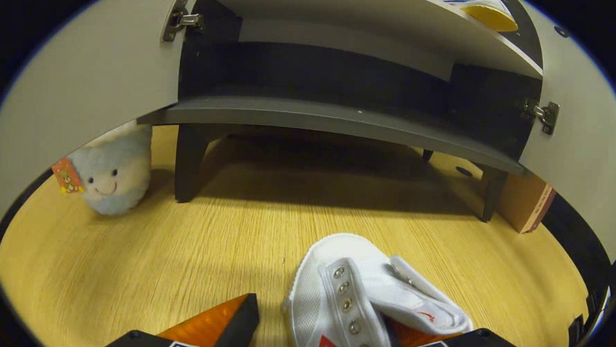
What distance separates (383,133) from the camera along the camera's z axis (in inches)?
8.21

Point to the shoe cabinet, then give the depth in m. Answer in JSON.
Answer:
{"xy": [338, 121], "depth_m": 0.202}

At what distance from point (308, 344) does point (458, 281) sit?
0.640ft

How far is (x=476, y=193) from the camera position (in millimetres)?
394

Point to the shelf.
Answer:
[351, 10]

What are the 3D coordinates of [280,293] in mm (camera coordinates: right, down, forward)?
(-24, 113, 159)

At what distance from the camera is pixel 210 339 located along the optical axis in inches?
2.80

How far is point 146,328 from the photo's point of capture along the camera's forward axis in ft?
0.311

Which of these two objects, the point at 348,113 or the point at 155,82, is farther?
the point at 348,113

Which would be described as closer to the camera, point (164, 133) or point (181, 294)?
point (181, 294)

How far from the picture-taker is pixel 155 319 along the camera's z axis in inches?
4.18

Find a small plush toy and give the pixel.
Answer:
(111,171)

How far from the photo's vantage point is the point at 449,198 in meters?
0.350

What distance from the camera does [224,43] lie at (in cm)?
31.7

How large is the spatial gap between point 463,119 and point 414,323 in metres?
0.488

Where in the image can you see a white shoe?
(351, 315)

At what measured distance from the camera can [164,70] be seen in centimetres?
14.6

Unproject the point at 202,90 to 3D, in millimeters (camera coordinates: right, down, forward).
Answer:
(-159, -150, 290)

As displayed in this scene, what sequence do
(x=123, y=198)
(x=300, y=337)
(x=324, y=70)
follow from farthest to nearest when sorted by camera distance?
(x=324, y=70) > (x=123, y=198) > (x=300, y=337)

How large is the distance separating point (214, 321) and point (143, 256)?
12.9cm

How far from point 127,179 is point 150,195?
63 mm
